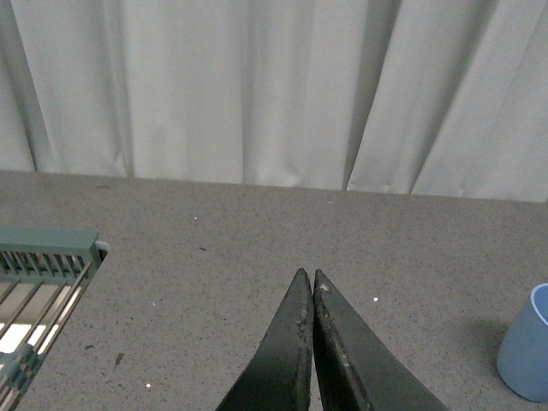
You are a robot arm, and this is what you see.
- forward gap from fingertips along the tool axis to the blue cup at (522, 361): 5.2 inches
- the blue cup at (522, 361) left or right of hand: right
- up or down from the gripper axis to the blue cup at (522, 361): down
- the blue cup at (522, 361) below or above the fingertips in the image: below
